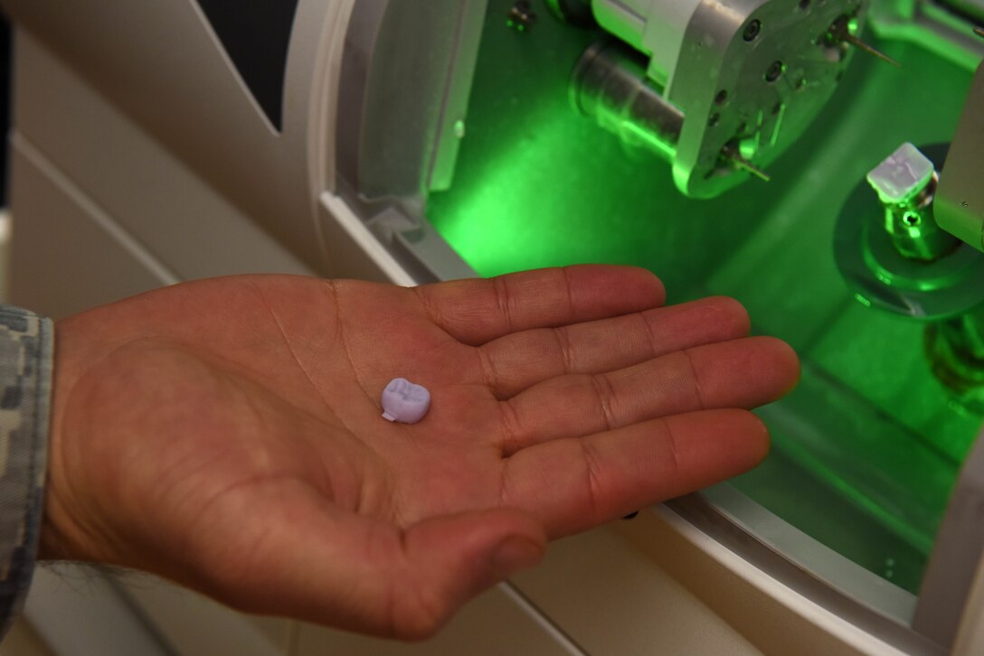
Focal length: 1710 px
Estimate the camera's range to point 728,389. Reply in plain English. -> That's 44.8 cm.
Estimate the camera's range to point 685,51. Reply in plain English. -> That's 46.1 cm.
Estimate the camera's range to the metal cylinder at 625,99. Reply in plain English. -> That's 51.4 cm.
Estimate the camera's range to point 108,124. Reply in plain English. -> That's 62.0 cm.
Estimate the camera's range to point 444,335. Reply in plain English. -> That's 47.1 cm.
